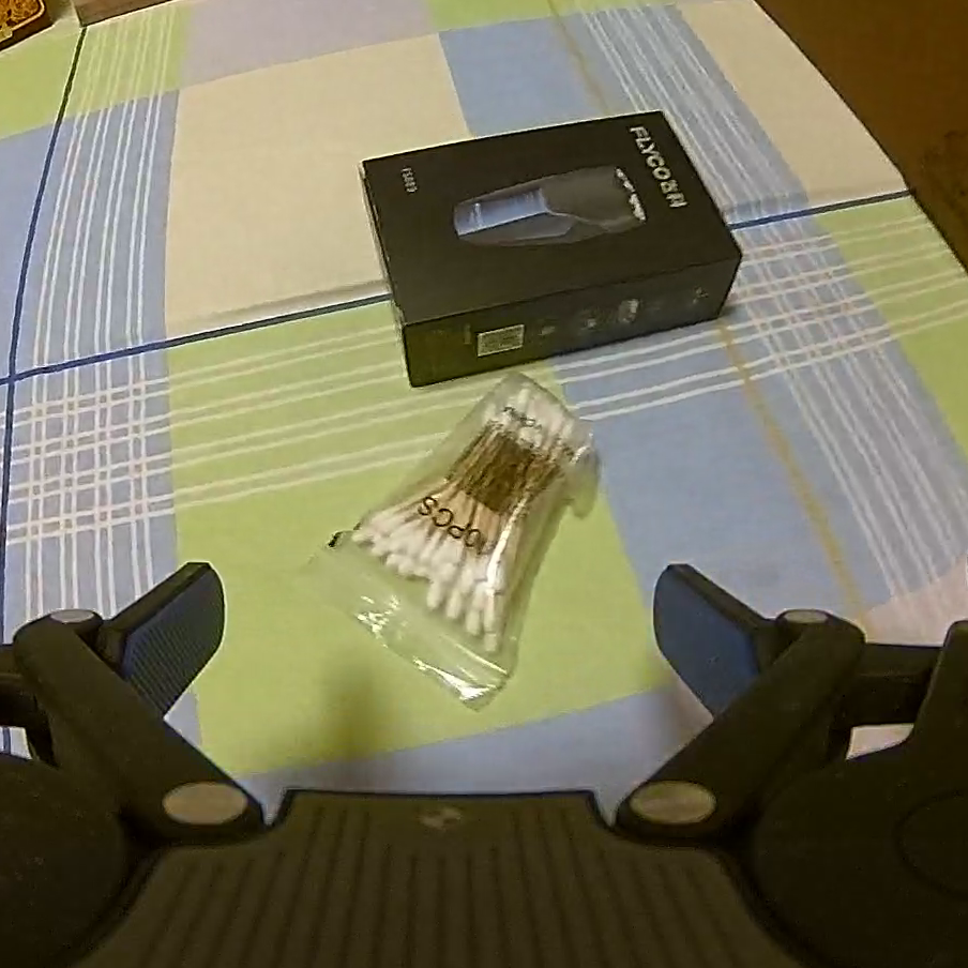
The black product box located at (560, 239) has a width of 0.087 metres.
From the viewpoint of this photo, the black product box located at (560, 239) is 0.275 metres away.
